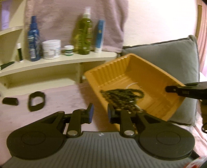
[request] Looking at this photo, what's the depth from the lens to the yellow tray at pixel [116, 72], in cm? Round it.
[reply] about 36 centimeters
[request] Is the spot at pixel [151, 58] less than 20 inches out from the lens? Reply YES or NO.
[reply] YES
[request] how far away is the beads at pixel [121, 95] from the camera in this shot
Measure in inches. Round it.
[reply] about 10 inches
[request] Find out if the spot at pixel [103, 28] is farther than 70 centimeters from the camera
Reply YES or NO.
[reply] NO
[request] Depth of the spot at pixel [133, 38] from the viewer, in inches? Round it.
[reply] about 20 inches
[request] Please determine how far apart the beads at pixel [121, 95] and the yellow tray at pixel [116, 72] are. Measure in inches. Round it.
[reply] about 5 inches
